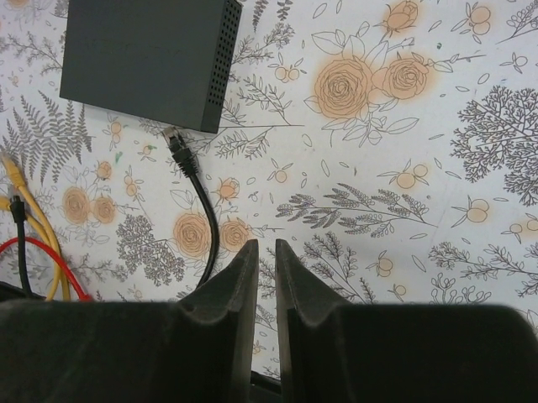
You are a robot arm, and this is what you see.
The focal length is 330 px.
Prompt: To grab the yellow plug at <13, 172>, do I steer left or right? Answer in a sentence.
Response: Compared with the jaws, the yellow plug at <13, 172> is off to the left.

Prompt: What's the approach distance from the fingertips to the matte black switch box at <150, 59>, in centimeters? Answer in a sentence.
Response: In the gripper's forward direction, the gap from the tips to the matte black switch box at <150, 59> measures 17.2 centimeters.

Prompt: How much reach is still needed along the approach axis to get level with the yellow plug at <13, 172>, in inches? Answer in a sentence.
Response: Looking down the gripper's axis, the fingertips are behind the yellow plug at <13, 172> by 7.1 inches.

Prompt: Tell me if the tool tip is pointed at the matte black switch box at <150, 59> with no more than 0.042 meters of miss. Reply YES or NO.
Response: NO

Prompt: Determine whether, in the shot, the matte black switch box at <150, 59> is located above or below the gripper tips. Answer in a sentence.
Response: In the shot, the matte black switch box at <150, 59> is above the gripper tips.

